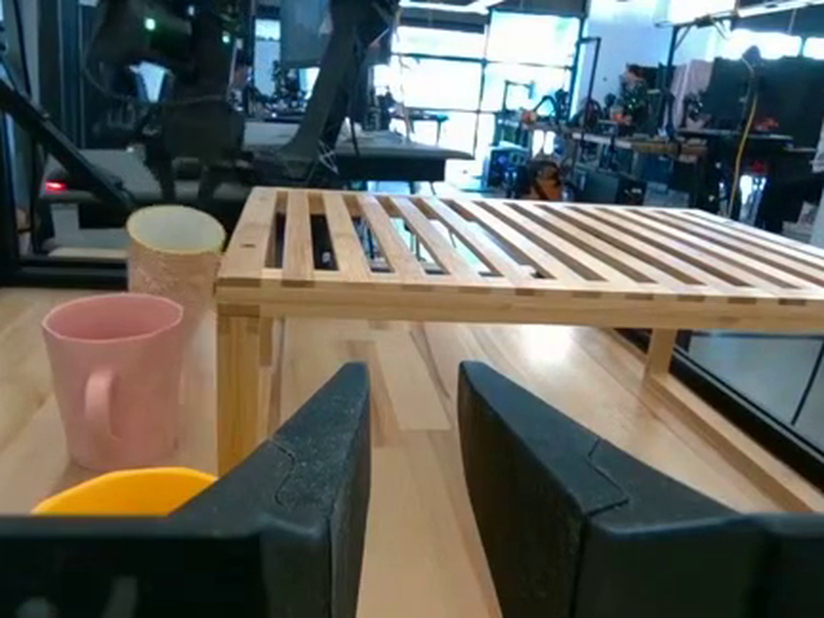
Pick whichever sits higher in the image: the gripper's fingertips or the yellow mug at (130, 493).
the gripper's fingertips
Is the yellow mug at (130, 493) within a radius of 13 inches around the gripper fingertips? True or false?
true
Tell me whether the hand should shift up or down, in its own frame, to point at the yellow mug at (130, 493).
down
